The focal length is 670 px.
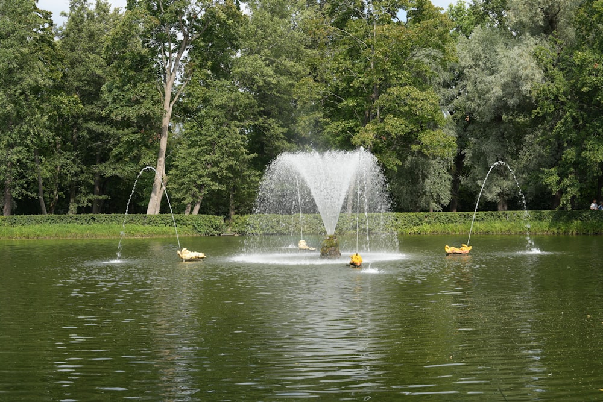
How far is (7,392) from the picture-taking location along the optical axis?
8.84 meters

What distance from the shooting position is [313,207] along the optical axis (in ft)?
187

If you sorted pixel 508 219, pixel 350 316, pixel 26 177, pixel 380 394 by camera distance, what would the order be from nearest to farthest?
pixel 380 394, pixel 350 316, pixel 508 219, pixel 26 177

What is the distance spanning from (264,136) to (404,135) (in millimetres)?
13524

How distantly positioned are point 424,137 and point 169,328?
130 feet

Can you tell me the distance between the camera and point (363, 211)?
175 ft

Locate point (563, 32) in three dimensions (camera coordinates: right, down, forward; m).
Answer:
(20.03, -12.91, 51.50)

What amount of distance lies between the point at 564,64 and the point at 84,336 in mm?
44016

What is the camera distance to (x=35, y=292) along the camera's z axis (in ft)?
60.8

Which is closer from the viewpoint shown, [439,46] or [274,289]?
[274,289]

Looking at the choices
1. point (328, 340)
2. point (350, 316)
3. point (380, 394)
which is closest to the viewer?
point (380, 394)

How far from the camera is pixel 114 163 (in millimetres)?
62000

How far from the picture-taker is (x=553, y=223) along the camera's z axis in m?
46.9

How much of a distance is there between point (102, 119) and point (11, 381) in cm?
5687

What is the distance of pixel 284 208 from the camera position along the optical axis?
193 feet

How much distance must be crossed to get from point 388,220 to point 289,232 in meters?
7.36

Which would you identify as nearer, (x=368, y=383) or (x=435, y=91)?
(x=368, y=383)

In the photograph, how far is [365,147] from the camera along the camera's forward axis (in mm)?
51750

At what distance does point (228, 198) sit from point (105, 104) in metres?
14.1

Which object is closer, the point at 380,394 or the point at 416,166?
the point at 380,394

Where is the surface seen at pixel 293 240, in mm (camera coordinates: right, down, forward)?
(-506, 2629, 45188)

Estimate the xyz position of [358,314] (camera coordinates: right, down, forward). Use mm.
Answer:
(1213, 2413, 14336)

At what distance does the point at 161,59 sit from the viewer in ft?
188
